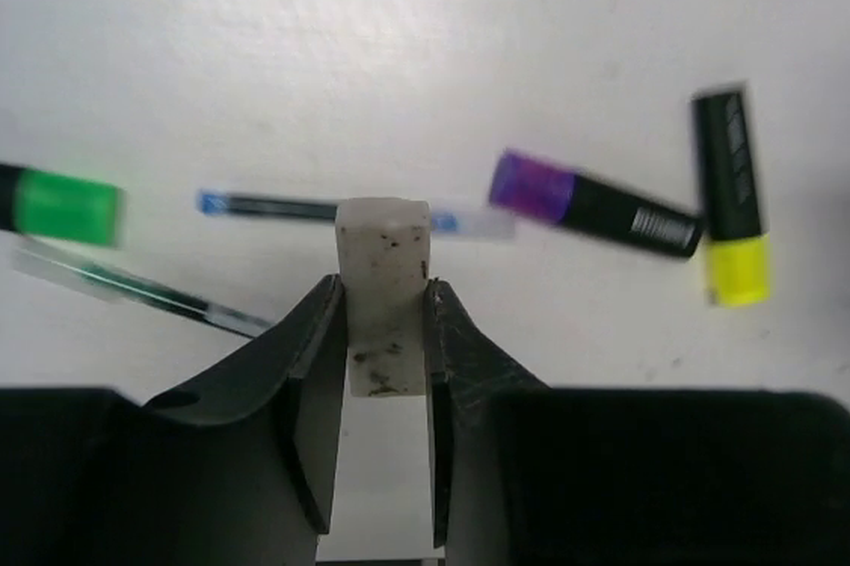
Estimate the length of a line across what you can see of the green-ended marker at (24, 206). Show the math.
Physical size: about 2.5 cm
Endpoints: (20, 231), (31, 170)
Size in pixels = sqrt((31 - 20)^2 + (231 - 170)^2) = 62 px
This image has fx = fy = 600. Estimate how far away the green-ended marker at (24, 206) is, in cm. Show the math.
Distance from the camera = focal length * physical size / size in pixels = 600 * 2.5 / 62 = 24.2 cm
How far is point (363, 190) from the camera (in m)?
0.266
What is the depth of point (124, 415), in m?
0.040
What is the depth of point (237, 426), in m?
0.057
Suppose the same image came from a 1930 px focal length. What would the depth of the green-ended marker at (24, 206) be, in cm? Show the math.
Distance from the camera = focal length * physical size / size in pixels = 1930 * 2.5 / 62 = 77.8 cm
